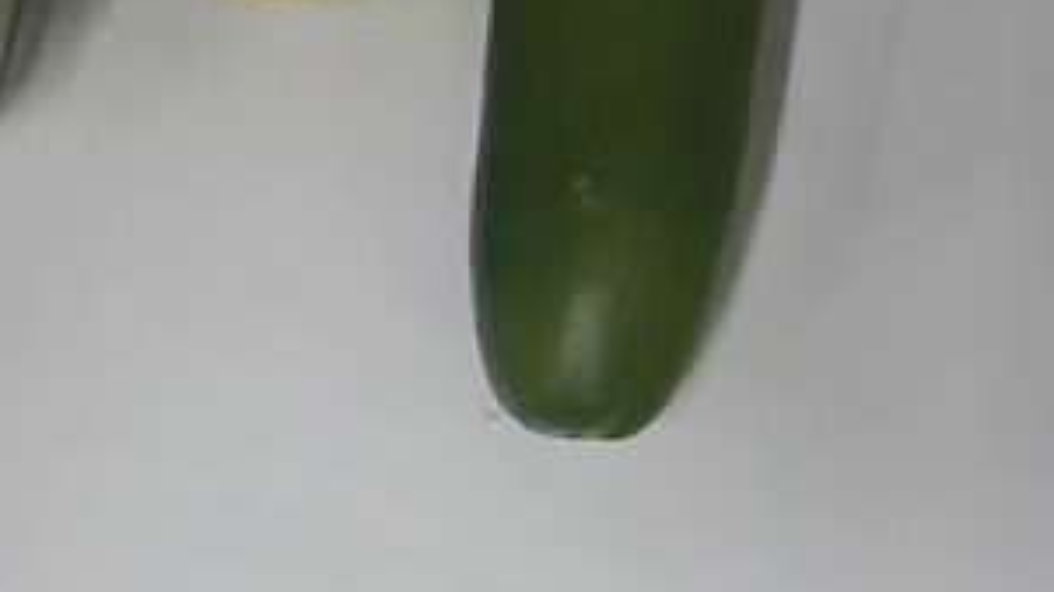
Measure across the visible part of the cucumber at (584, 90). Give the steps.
Real size ≈ 4.4 cm
Edge pixels: (487, 81), (751, 106)
Size in pixels = √((751 − 487)² + (106 − 81)²) = 265 px
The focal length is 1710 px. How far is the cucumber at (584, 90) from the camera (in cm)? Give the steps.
Distance from the camera = focal length × real size / size in pixels = 1710 × 4.4 / 265 = 28.4 cm
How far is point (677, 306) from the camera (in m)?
0.28
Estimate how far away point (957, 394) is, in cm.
29.4
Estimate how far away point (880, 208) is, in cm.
29.9
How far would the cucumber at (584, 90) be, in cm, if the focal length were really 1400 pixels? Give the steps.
Distance from the camera = focal length × real size / size in pixels = 1400 × 4.4 / 265 = 23.2 cm
